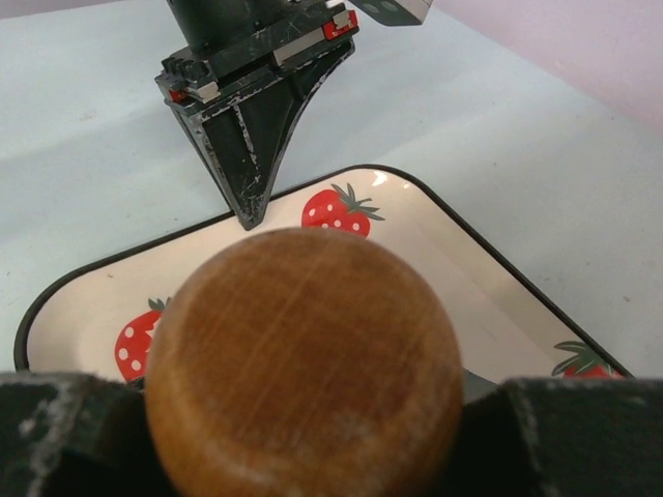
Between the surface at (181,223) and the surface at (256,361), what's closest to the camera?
the surface at (256,361)
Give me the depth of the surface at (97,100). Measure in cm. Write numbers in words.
thirty-five centimetres
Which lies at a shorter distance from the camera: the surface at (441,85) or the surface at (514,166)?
the surface at (514,166)
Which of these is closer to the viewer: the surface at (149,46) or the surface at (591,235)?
the surface at (591,235)
